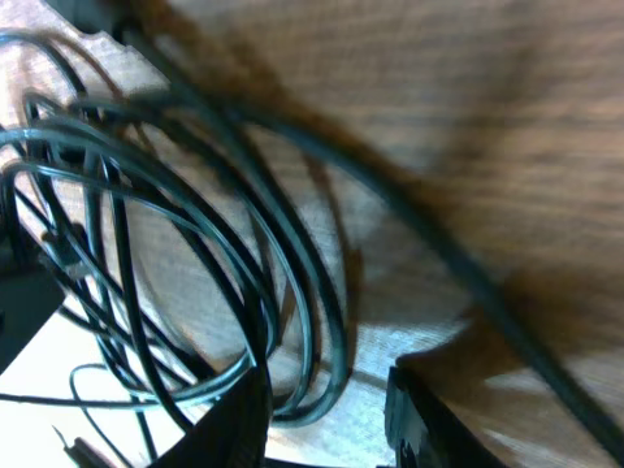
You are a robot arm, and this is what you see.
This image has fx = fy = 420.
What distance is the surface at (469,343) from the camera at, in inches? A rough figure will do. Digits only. 3
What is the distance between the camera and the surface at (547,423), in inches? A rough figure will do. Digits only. 3
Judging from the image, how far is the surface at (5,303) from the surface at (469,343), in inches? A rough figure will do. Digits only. 5
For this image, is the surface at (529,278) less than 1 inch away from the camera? Nope.
